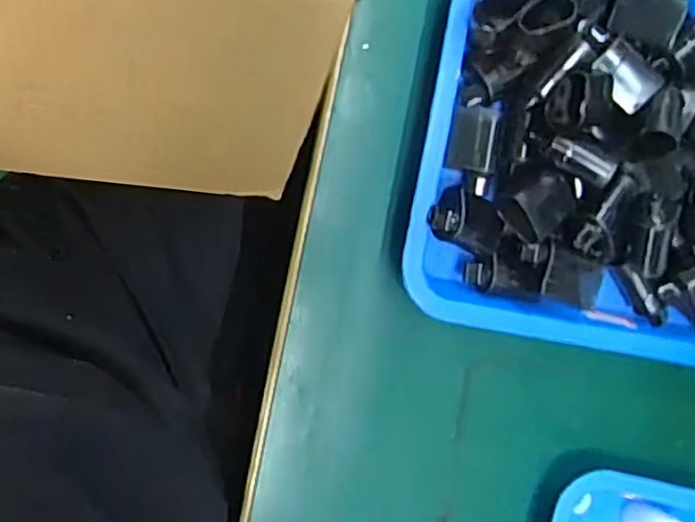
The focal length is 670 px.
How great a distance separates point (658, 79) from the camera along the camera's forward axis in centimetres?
45.8

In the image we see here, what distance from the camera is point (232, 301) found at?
552 mm

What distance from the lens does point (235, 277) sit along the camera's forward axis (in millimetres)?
551

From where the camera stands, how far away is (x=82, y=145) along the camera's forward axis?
39.9cm

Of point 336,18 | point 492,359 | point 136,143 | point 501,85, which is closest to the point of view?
point 336,18

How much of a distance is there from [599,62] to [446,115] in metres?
0.112

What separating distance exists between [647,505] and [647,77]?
295 millimetres

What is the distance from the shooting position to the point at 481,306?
469 mm

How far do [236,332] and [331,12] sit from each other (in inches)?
12.11

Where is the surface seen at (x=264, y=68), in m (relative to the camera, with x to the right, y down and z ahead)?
(-0.046, -0.106, 0.354)

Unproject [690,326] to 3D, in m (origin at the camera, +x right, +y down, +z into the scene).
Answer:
(0.244, 0.041, 0.531)

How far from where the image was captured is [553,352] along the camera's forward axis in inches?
20.78

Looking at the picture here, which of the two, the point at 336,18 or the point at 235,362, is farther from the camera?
the point at 235,362

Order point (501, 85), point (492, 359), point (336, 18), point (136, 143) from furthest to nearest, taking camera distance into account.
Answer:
1. point (492, 359)
2. point (501, 85)
3. point (136, 143)
4. point (336, 18)

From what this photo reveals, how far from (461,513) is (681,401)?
7.51 inches

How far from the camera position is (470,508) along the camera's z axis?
515mm

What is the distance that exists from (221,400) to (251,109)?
0.868 feet

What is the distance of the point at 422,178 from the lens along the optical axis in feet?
1.433

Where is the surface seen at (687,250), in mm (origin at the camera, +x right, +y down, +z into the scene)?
(236, -13, 507)

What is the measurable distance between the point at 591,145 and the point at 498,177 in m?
0.064

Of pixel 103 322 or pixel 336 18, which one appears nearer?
pixel 336 18

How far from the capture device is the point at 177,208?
519mm
